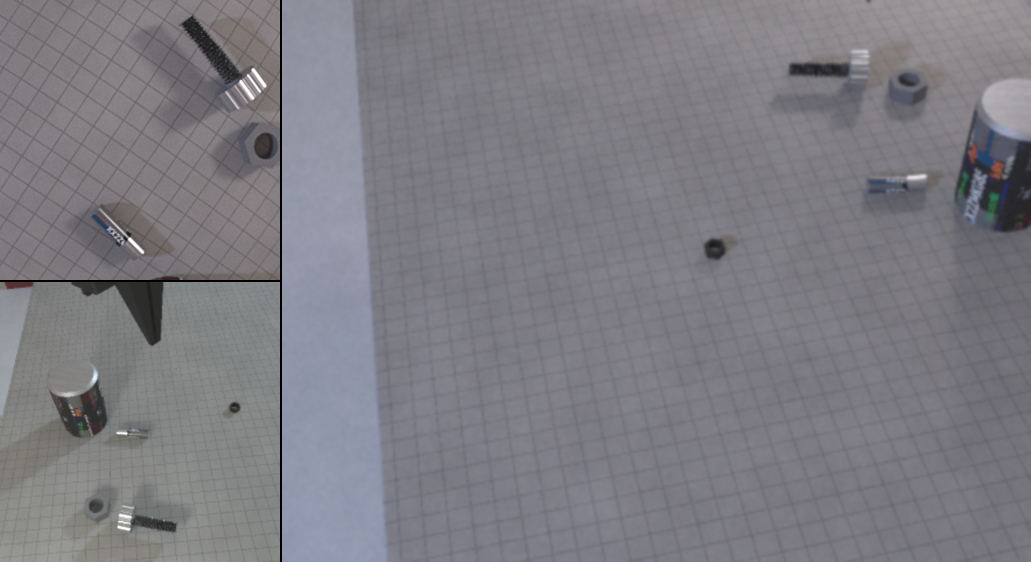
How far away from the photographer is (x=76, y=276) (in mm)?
340

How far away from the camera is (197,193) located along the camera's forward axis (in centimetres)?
34.5

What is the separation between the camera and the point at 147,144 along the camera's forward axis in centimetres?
33.8

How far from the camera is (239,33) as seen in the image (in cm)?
34.0

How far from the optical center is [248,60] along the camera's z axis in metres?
0.342
